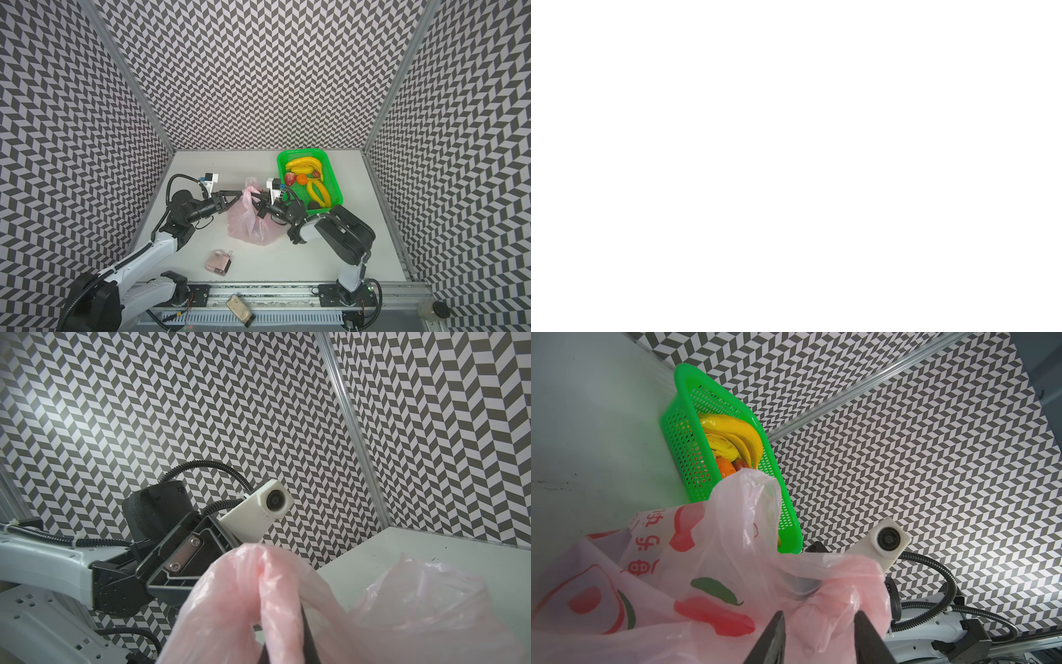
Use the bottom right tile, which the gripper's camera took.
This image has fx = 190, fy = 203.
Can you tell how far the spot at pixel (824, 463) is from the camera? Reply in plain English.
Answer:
Seen from the camera, the spot at pixel (824, 463) lies at a depth of 76.8 centimetres.
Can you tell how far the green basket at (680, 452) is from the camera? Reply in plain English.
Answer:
Seen from the camera, the green basket at (680, 452) lies at a depth of 32.2 centimetres.
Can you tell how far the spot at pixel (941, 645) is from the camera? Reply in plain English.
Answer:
Seen from the camera, the spot at pixel (941, 645) lies at a depth of 34.4 centimetres.
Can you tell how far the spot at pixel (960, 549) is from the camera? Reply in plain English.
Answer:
Seen from the camera, the spot at pixel (960, 549) lies at a depth of 65.7 centimetres.
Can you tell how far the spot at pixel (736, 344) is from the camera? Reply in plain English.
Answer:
Seen from the camera, the spot at pixel (736, 344) lies at a depth of 43.5 centimetres.
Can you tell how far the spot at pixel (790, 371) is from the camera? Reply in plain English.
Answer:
Seen from the camera, the spot at pixel (790, 371) lies at a depth of 55.6 centimetres.
